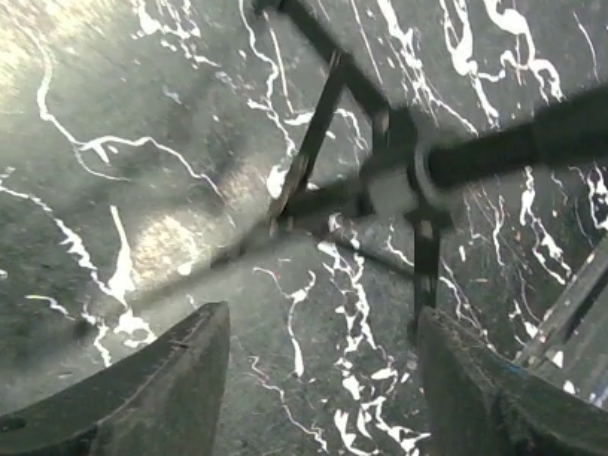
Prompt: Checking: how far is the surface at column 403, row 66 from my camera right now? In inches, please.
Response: 11.7 inches or so.

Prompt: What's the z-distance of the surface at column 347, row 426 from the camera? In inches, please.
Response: 11.8 inches, roughly.

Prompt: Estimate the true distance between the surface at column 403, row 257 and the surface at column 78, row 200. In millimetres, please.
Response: I'd say 164 millimetres.

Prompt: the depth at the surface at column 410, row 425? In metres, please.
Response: It's about 0.323 metres away.

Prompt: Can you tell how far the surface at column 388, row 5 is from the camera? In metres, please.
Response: It's roughly 0.288 metres from the lens.

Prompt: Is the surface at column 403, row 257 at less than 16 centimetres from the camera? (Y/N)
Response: N.

